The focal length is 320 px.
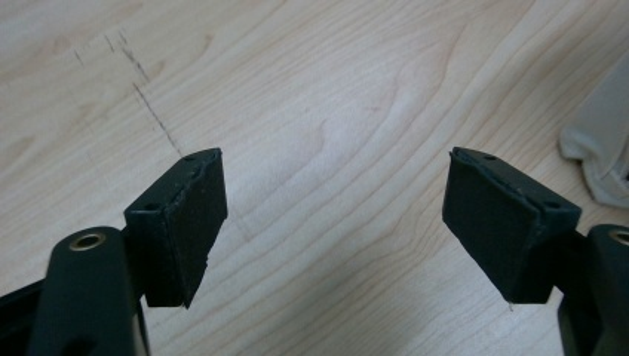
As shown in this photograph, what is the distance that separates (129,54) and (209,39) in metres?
0.051

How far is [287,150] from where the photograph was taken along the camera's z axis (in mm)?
168

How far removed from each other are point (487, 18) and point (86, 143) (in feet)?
0.803

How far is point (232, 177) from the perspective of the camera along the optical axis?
0.537 ft

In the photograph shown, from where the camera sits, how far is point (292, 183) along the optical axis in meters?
0.161

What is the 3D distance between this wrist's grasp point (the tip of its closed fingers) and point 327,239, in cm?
5.3

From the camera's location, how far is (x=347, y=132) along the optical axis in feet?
0.556

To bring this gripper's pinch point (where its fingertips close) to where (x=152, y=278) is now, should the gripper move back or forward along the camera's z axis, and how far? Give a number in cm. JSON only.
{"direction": "back", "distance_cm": 3.3}

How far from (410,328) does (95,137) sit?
187mm

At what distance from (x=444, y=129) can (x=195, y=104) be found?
5.40 inches

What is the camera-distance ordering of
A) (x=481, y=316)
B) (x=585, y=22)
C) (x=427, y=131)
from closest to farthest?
1. (x=481, y=316)
2. (x=427, y=131)
3. (x=585, y=22)

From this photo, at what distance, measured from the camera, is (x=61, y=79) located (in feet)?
0.640

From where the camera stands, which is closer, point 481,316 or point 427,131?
point 481,316

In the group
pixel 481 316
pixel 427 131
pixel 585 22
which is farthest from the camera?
pixel 585 22

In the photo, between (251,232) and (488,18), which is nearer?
(251,232)

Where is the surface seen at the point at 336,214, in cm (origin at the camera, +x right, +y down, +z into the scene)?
(1.0, 1.7, 15.3)

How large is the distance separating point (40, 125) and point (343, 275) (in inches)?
7.43

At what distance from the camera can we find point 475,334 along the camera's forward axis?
0.130 meters

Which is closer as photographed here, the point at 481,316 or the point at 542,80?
the point at 481,316

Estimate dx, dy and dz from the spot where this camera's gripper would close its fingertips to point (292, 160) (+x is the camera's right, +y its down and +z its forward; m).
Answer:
(-0.016, -0.004, 0.058)

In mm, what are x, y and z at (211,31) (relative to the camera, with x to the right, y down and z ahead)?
(-66, -93, 203)

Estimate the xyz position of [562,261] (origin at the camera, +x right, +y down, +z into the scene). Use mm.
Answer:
(55, 19, 71)

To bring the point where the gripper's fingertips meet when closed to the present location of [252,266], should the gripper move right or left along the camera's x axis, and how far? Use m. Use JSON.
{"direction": "left", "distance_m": 0.033}

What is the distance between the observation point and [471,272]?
0.455ft

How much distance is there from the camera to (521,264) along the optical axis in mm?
74

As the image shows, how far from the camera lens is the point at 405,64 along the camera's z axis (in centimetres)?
18.5

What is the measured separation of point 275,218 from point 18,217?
13.1 cm
